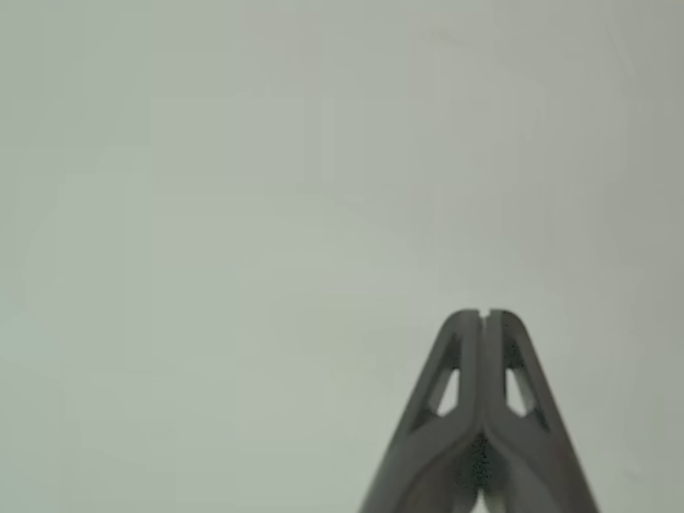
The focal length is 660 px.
Give the 3D distance separating the spot at (x=552, y=213) and the spot at (x=488, y=267). I need it in inches. No need to be exact. Answer in JSON.
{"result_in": 3}

Which of the spot at (x=281, y=90) and the spot at (x=291, y=409) is at the front, depth-wise? Answer in JSON.
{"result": "spot at (x=281, y=90)"}

Measure how far the spot at (x=294, y=107) and the spot at (x=291, y=409) are from each other. I need it in inches. No need to be exact. Answer in JSON.
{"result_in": 14}

Distance between the spot at (x=552, y=91) and the spot at (x=159, y=54) please
I need it in inches. No need to be exact. Answer in JSON.
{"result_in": 14}

Estimate how far from the lens the spot at (x=488, y=267) is. I need it in inches. No need to be exact. Answer in JSON.
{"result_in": 26}

How far off is the spot at (x=159, y=54) from whoever took this picture (inches)? No need to be exact. Answer in JSON.
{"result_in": 25}

I want to know how far the spot at (x=294, y=107) is from the camera. I need it in inches. No need to be exact. Answer in JSON.
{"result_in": 25}

